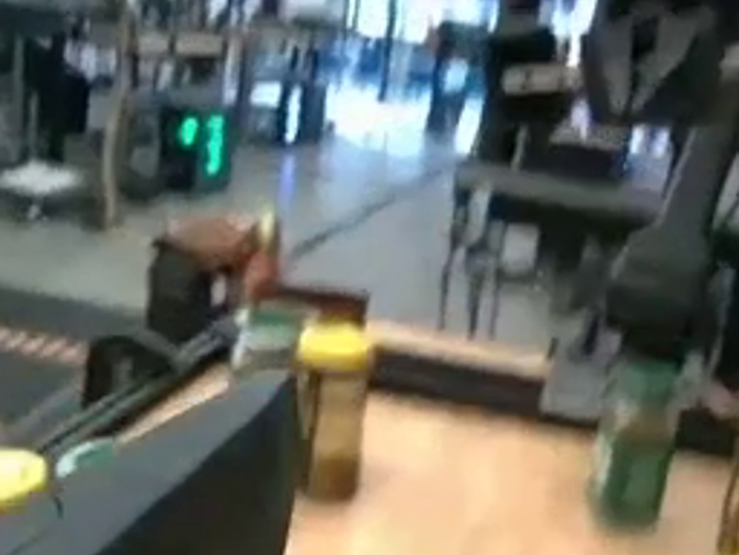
Moving a pointer leftward across the image, is the yellow-lidded jar seen at 330,345 reached after the separate green-lidded jar seen at 633,455?
Yes.
Which side of the frame, right or left, would you cut away to lose the separate green-lidded jar seen at 633,455 while keeping the yellow-lidded jar seen at 330,345?
Right.
